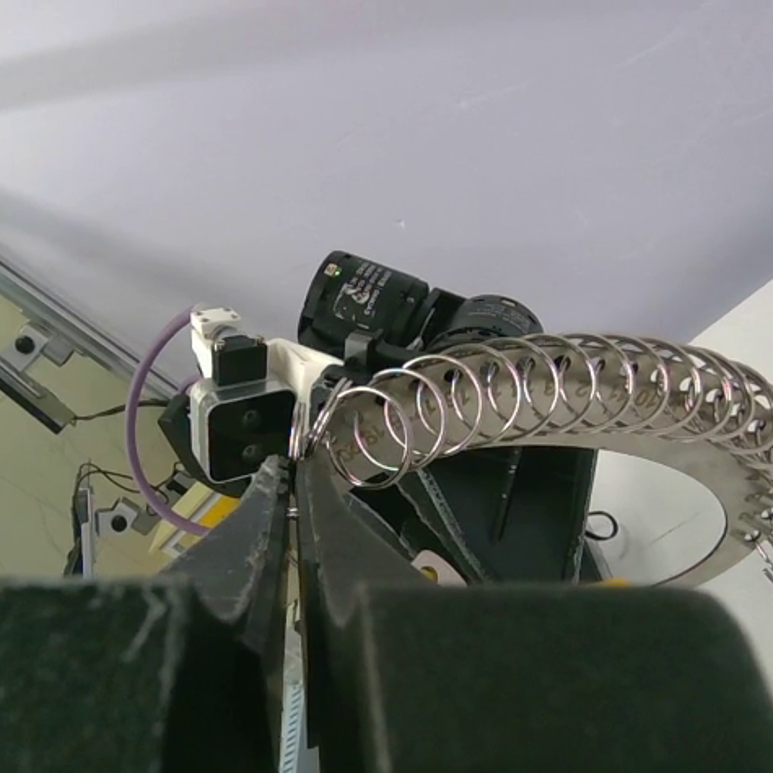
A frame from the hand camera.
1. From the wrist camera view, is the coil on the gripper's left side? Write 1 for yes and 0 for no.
0
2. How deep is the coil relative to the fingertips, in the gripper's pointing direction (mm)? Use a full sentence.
Measured along the approach axis, the fingertips are short of the coil by 18 mm.
